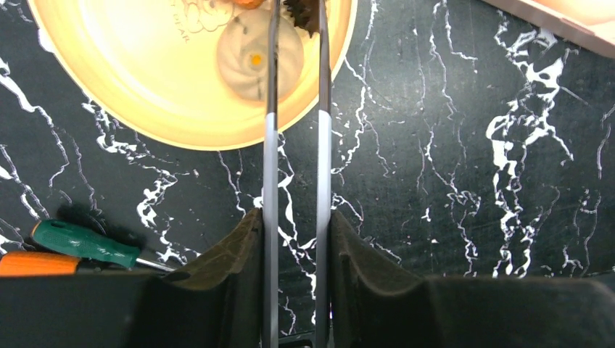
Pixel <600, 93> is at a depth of 25 cm.
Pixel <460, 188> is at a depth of 29 cm.
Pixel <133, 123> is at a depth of 22 cm.
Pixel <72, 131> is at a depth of 25 cm.
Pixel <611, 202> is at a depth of 30 cm.
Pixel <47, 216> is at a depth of 29 cm.
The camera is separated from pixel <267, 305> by 13 cm.
